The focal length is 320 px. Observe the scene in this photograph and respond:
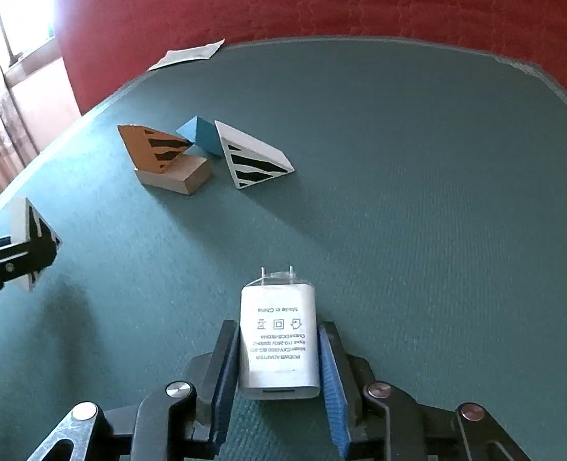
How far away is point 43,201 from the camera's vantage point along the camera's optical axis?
0.251 meters

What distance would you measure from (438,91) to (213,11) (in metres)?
0.493

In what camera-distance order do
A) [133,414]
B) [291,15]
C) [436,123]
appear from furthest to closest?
[291,15] > [436,123] > [133,414]

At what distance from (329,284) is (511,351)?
0.091 m

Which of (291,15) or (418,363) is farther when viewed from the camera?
(291,15)

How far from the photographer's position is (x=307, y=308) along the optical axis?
0.103 meters

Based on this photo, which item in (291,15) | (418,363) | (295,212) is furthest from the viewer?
(291,15)

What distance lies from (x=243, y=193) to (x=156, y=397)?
14.7cm

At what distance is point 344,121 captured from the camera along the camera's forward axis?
0.250 metres

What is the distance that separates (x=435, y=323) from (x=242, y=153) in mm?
142

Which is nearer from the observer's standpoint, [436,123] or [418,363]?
[418,363]

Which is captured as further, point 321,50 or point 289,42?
point 289,42

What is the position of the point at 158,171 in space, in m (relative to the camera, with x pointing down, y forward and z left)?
(-0.042, 0.207, 0.087)

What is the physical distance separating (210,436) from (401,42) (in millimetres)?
590

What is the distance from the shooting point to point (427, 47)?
0.423 meters

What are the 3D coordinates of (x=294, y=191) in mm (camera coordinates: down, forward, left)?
(-24, 192, -7)

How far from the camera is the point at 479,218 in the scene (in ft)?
0.509

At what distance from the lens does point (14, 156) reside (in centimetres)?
140.1

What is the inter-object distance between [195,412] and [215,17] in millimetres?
686

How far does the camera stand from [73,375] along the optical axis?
0.393ft

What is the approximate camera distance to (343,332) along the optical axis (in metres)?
0.124

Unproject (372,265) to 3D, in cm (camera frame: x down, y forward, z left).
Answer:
(1.6, 14.5, -4.2)

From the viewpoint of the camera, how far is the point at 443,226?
0.155 metres
